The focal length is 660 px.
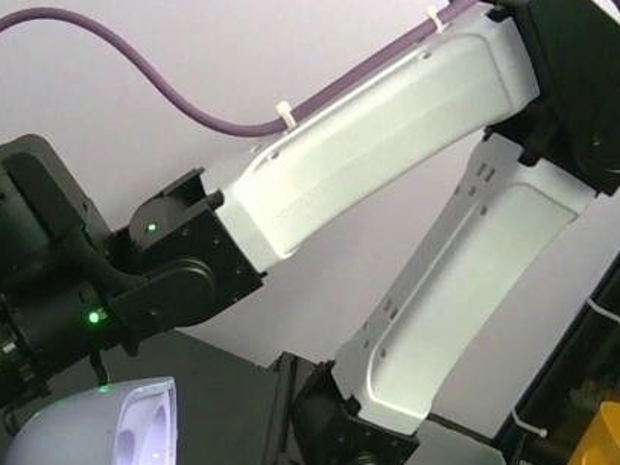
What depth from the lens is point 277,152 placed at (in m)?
0.347

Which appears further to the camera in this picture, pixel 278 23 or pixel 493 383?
pixel 493 383

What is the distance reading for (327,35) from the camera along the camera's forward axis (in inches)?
26.51

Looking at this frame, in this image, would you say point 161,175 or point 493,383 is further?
point 493,383

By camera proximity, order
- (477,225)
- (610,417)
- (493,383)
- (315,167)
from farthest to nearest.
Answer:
(493,383), (610,417), (477,225), (315,167)

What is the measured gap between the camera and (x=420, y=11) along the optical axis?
2.184 feet

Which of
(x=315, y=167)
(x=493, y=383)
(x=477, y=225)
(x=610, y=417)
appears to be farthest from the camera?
(x=493, y=383)

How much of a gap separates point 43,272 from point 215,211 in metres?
0.094

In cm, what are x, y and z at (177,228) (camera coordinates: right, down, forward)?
(-6.8, -0.2, 33.2)

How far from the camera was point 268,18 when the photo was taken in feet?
2.193

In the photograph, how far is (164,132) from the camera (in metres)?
0.699

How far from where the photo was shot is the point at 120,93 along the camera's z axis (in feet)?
2.256

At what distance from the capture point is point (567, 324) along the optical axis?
767 mm

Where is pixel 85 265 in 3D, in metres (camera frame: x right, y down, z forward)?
(-0.116, 0.017, 0.332)

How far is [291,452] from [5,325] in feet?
1.108

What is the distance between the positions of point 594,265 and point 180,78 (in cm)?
48.5

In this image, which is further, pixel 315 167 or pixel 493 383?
pixel 493 383

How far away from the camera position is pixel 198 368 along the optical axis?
683 millimetres

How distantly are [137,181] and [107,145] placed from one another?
0.165ft

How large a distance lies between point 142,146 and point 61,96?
0.099 meters

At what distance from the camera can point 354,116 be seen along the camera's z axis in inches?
13.55

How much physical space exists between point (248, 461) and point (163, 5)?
0.449 m

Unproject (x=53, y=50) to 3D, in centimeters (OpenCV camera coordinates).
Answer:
(-26.7, -18.8, 67.6)
